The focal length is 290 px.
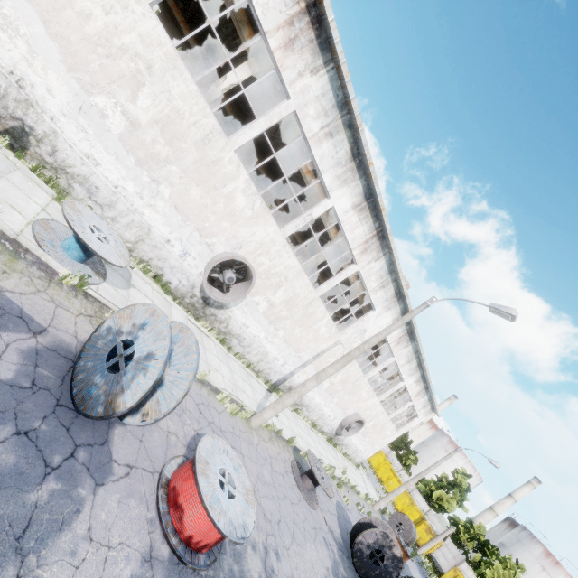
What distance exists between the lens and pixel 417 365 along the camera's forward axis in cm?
2325

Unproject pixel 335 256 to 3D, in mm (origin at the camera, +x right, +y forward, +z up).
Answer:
(4599, 28578, 3170)

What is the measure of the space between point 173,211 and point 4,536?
925 centimetres

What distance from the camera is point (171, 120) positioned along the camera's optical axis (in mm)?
9109

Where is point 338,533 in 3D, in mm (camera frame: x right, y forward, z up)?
(2194, 12883, -10890)

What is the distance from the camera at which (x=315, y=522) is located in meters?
11.3

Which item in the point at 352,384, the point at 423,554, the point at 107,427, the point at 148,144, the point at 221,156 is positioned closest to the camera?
the point at 107,427

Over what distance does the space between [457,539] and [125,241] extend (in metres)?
56.1

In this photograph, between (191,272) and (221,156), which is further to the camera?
(191,272)

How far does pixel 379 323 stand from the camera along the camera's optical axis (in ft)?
60.8

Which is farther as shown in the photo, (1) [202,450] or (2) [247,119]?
(2) [247,119]

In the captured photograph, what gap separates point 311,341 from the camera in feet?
55.9

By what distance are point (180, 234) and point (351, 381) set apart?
15831 millimetres

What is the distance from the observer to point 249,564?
21.4 ft

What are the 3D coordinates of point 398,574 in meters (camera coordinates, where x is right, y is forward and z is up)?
(4.49, 11.83, -11.70)

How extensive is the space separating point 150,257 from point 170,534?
8.77 metres

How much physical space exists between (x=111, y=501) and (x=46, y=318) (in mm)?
3528

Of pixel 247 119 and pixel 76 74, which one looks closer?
pixel 76 74

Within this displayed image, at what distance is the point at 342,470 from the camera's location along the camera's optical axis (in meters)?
22.0

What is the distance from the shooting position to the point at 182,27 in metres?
19.2

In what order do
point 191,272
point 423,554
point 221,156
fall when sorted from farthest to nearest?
point 423,554 > point 191,272 > point 221,156

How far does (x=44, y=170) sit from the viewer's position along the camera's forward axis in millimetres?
8172

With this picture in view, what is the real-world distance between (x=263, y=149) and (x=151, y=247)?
20.5m
